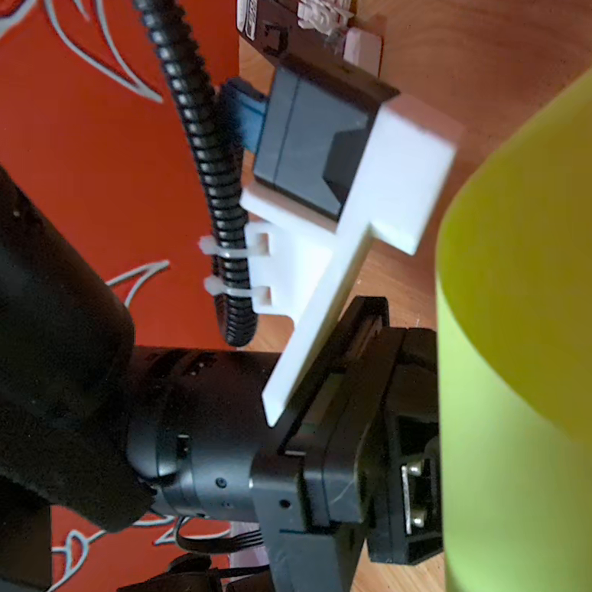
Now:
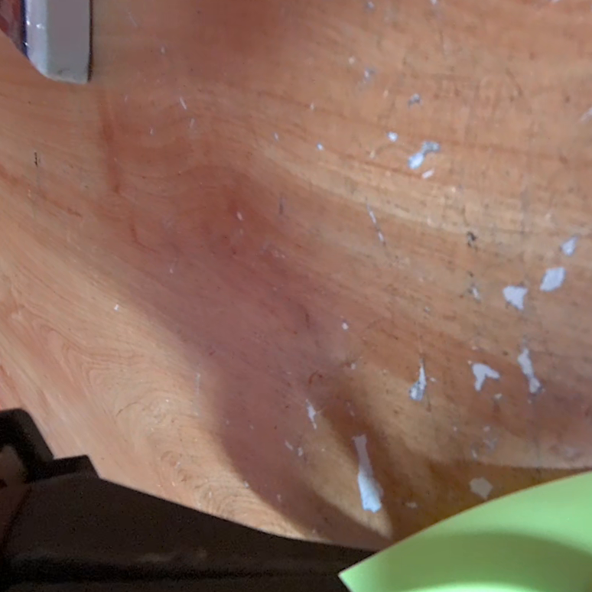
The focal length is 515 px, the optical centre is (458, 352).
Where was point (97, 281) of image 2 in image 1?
hidden
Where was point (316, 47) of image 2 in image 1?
[529, 104]
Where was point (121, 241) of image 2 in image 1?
hidden
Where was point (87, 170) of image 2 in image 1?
hidden
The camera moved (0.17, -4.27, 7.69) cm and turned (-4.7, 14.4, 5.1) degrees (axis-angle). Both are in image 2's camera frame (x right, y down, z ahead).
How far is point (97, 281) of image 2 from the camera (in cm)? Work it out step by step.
Match in image 1: hidden, so can't triangulate
Depth ≈ 23.8 cm
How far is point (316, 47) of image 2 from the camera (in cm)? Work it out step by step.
Match in image 1: (529, 104)
Lens distortion: small, but non-square pixels can throw off triangulation
Depth ≈ 11.8 cm
